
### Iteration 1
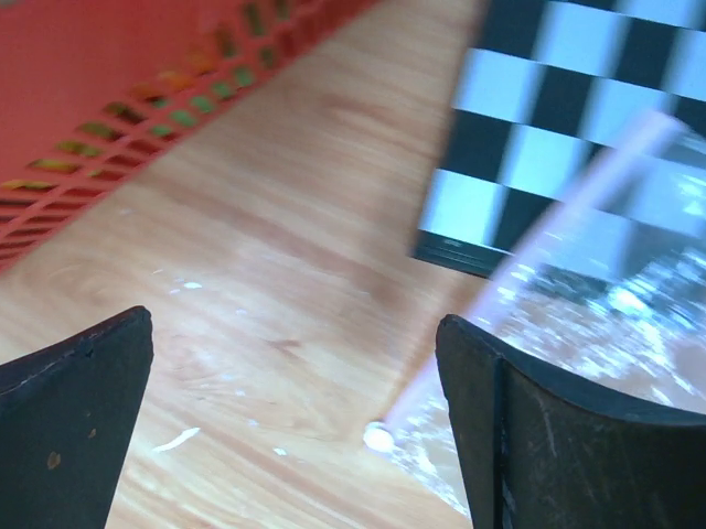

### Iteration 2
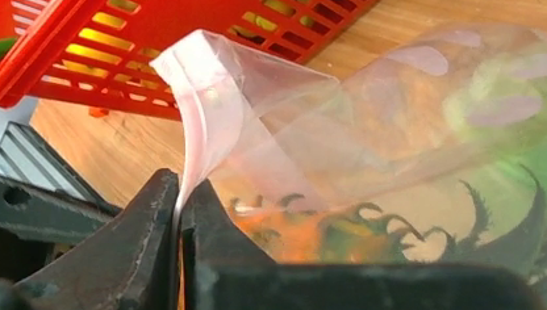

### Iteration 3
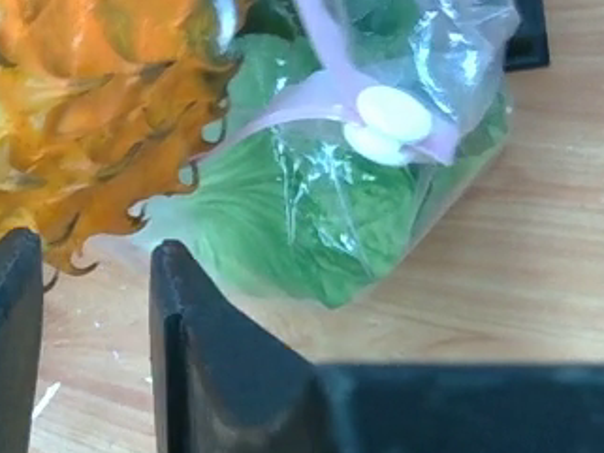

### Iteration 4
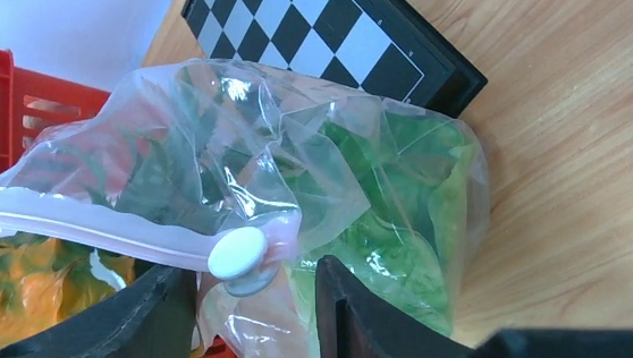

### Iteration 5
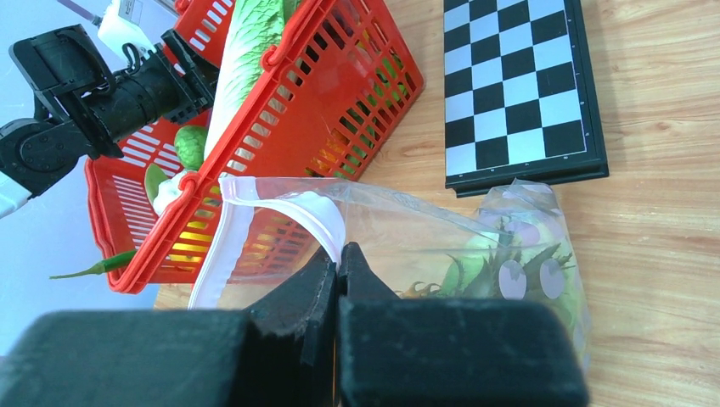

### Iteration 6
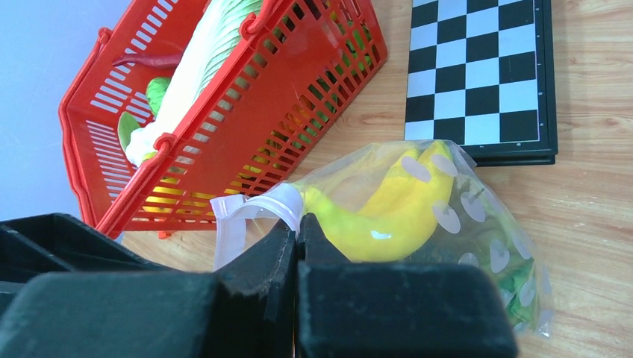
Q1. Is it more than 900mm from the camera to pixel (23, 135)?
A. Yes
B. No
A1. B

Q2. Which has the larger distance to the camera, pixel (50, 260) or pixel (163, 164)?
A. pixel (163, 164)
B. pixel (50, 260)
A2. A

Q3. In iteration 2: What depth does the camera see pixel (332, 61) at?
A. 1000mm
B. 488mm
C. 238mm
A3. B

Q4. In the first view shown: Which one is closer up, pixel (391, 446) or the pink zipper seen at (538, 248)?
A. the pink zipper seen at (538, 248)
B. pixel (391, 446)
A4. A

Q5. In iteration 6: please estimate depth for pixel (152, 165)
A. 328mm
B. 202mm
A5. A

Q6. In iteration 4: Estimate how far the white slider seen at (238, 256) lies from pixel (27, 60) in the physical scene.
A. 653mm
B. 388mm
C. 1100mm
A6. A

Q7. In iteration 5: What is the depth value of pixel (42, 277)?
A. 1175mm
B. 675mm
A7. B

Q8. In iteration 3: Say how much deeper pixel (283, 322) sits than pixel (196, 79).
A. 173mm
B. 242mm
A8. B

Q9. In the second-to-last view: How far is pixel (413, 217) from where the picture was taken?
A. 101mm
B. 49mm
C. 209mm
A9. C

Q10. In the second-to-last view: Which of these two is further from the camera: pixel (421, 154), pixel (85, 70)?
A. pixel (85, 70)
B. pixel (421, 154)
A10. B

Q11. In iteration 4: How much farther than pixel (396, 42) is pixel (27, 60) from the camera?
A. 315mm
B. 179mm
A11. A

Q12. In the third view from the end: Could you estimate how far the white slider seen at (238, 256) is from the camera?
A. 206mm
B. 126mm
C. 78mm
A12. B

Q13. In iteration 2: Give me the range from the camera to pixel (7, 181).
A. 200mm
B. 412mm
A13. A

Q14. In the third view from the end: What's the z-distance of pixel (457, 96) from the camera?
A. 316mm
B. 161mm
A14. A

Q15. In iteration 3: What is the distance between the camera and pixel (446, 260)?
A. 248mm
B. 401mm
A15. B

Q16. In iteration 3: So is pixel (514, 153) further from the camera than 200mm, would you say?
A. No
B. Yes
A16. B

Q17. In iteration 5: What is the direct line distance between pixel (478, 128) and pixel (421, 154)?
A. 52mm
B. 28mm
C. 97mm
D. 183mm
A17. C

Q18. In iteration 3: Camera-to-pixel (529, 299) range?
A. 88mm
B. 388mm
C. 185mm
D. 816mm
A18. B

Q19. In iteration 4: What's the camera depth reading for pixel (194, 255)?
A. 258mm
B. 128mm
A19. B

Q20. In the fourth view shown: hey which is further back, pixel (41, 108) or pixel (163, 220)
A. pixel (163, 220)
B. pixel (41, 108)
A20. B

